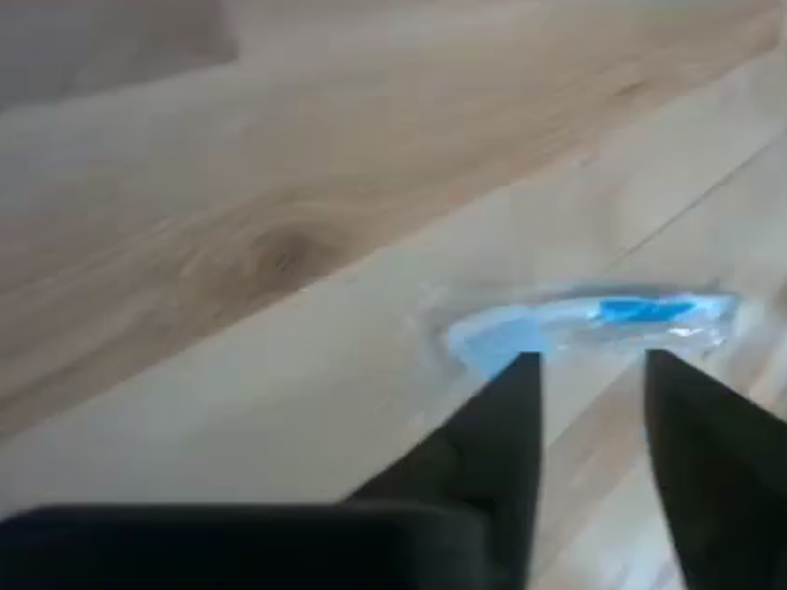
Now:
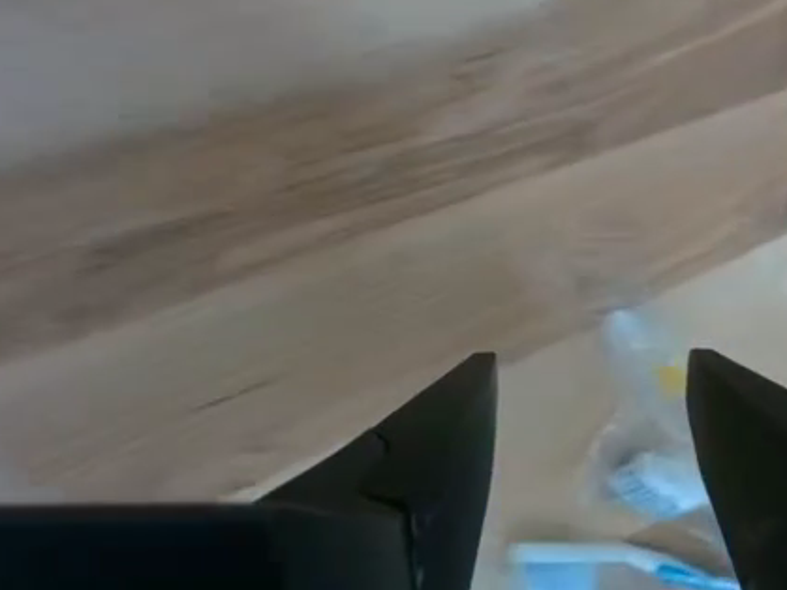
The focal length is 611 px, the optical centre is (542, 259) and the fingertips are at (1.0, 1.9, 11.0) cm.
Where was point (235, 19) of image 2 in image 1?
out of view
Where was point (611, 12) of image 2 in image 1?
out of view
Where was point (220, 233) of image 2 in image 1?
out of view
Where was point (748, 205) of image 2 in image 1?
[173, 266]
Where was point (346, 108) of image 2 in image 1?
out of view
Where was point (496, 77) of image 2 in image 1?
out of view
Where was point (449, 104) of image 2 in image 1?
out of view
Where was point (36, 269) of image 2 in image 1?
out of view
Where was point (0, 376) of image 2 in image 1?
out of view
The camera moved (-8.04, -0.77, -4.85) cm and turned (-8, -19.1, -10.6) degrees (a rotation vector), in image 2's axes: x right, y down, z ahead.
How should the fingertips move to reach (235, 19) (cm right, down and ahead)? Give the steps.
Same point in image 1: out of view, so can't triangulate
Depth by eye: about 9.0 cm
Right of the camera = (x - centre x) * depth / focal length = (235 - 542) * 9.0 / 611 = -4.5 cm
Down from the camera = (y - centre y) * depth / focal length = (19 - 259) * 9.0 / 611 = -3.5 cm
From the fingertips = (right, down, depth) - fingertips = (-4.5, -3.5, 9.0) - (1.0, 1.9, 11.0) = (-5.5, -5.4, -2.0) cm
Between the fingers? no
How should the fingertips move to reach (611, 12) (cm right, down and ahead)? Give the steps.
Same point in image 1: out of view, so can't triangulate
Depth by eye: about 12.1 cm
Right of the camera = (x - centre x) * depth / focal length = (611 - 542) * 12.1 / 611 = 1.4 cm
Down from the camera = (y - centre y) * depth / focal length = (12 - 259) * 12.1 / 611 = -4.9 cm
From the fingertips = (right, down, depth) - fingertips = (1.4, -4.9, 12.1) - (1.0, 1.9, 11.0) = (0.4, -6.8, 1.1) cm
Between the fingers? no
